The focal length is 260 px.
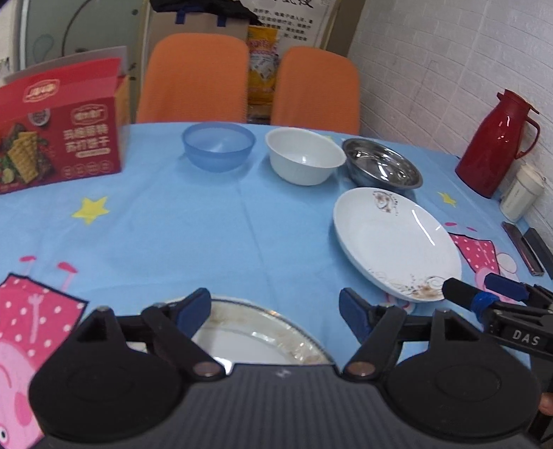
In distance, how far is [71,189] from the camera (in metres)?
0.265

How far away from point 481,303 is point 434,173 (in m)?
0.492

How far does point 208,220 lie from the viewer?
28.0 centimetres

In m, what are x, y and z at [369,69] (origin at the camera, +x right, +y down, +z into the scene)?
(0.444, -0.758, 1.062)

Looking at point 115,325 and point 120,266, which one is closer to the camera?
point 115,325

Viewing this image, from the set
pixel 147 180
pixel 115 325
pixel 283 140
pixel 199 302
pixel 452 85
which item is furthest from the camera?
pixel 452 85

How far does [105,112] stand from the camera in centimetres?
24.5

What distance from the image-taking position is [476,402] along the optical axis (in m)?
0.036

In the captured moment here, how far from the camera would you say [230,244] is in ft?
0.861

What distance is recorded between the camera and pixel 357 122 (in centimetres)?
98.9

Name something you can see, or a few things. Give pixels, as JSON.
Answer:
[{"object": "gold-rimmed plate", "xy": [253, 332]}]

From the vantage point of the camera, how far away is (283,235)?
0.944ft

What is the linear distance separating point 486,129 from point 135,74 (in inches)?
57.67

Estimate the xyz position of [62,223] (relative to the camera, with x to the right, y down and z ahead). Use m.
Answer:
(-0.244, -0.002, 0.226)

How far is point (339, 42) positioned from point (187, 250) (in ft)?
4.713

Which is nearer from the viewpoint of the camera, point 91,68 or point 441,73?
point 91,68

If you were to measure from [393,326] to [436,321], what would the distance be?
0.058 ft

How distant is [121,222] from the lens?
0.817ft
